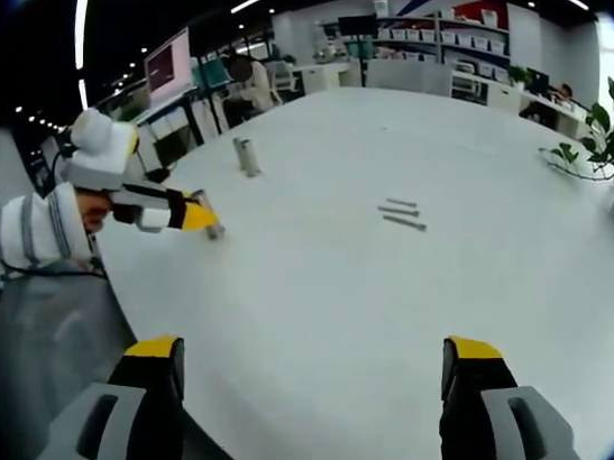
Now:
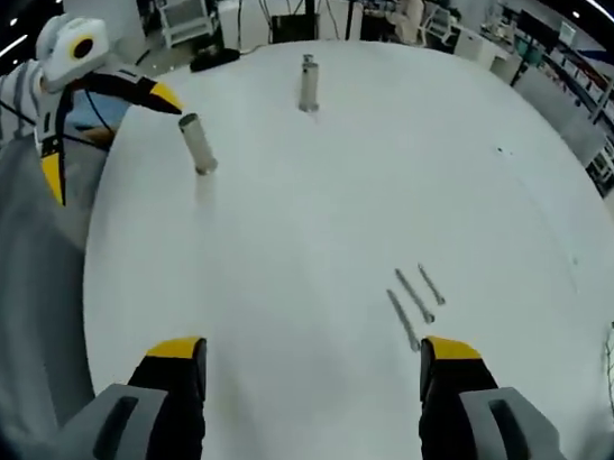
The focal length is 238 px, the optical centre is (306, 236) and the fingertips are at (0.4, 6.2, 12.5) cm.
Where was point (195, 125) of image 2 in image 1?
[204, 198]
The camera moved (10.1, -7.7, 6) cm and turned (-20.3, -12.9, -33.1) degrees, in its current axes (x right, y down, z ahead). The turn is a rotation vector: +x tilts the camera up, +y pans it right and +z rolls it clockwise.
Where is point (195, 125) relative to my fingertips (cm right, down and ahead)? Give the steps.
Same point in image 1: (204, 198)
Lens distortion: too large to triangulate
Depth ≈ 17.5 cm
Right of the camera ≈ -9.6 cm
Down from the camera ≈ -9.7 cm
Offset = (right, down, depth) - fingertips = (-9.6, -9.7, 17.5) - (0.4, 6.2, 12.5) = (-10.0, -15.9, 5.0) cm
Is that point where the fingertips would close? no
